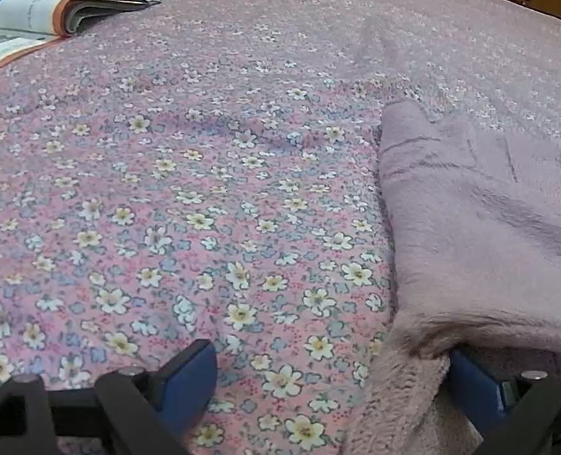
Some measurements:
Q: For my depth test, please say which of the spot at pixel [197, 74] and the spot at pixel [179, 329] is the farther object.
[A] the spot at pixel [179, 329] [B] the spot at pixel [197, 74]
A: B
Q: For my depth test, please say which of the spot at pixel [510, 338] and the spot at pixel [277, 314] is the farther object.
[A] the spot at pixel [510, 338] [B] the spot at pixel [277, 314]
A: B
Q: For my depth test, please say which of the spot at pixel [340, 247] and the spot at pixel [412, 24] is the farther object.
[A] the spot at pixel [412, 24] [B] the spot at pixel [340, 247]
A: A
Q: Along the viewing direction, how far away is the spot at pixel [446, 331]?
[A] 14.2 cm [B] 24.0 cm
A: A
Q: How far is the spot at pixel [277, 314] from the spot at pixel [197, 74]?
[A] 22.4 cm [B] 45.3 cm
A: A
Q: How much distance lies between the spot at pixel [412, 24] and the spot at pixel [446, 331], point to point?
[A] 53.7 cm [B] 34.9 cm [C] 82.5 cm
A: A
